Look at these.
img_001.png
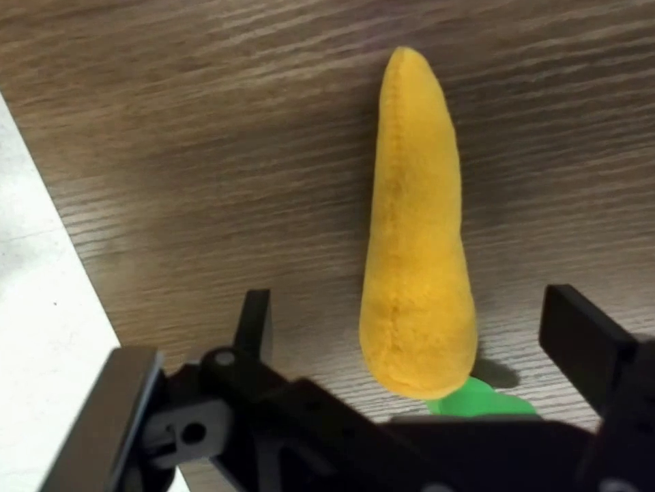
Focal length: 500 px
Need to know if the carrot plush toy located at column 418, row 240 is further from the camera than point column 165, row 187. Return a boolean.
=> False
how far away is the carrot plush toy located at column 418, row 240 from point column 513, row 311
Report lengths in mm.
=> 86 mm
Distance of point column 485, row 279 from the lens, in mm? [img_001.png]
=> 193 mm
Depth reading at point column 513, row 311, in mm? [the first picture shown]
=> 199 mm
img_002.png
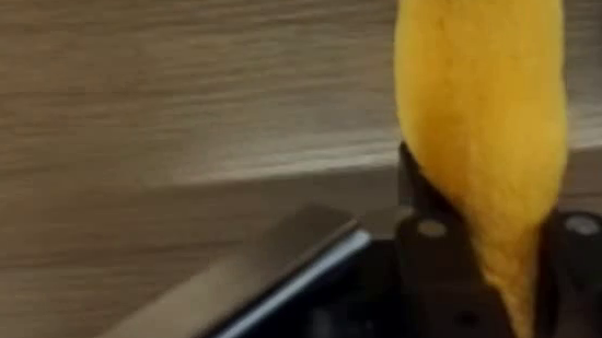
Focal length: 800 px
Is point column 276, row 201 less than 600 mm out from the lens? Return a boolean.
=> True
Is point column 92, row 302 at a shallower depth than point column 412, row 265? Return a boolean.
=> False
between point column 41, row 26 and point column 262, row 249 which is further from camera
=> Point column 41, row 26
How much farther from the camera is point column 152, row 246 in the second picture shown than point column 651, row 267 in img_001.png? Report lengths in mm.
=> 78 mm
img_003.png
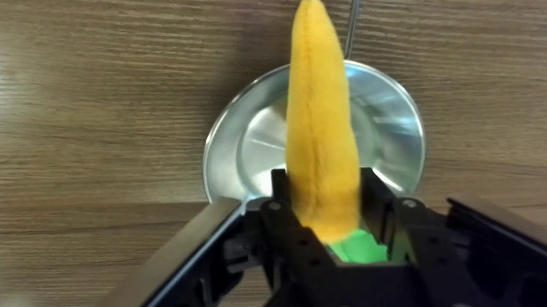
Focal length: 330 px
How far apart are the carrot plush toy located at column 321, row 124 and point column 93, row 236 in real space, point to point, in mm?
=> 202 mm
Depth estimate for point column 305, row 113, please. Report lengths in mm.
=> 148 mm
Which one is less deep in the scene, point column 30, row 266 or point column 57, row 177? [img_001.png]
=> Point column 57, row 177
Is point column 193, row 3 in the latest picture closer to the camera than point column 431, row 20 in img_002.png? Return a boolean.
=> False
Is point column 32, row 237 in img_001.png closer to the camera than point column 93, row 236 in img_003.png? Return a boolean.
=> False
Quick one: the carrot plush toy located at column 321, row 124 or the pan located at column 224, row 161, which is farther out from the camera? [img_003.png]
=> The pan
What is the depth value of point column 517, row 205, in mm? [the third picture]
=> 264 mm
